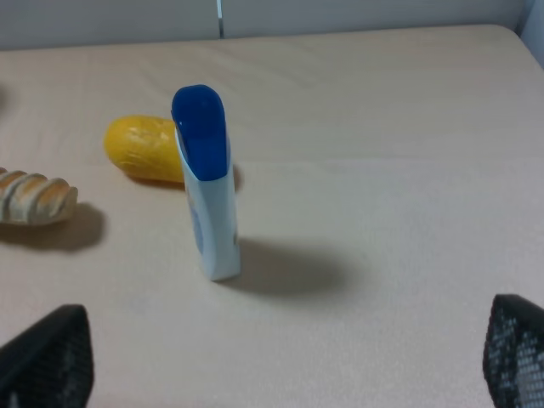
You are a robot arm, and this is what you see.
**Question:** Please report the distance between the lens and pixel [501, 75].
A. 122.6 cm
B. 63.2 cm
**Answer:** B.

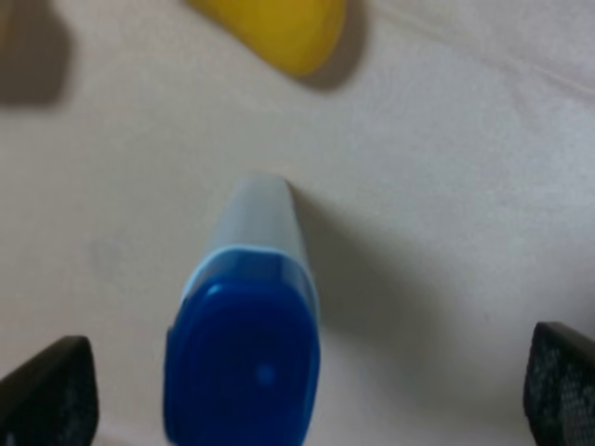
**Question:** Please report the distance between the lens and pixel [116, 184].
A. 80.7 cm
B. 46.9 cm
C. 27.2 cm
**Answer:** C.

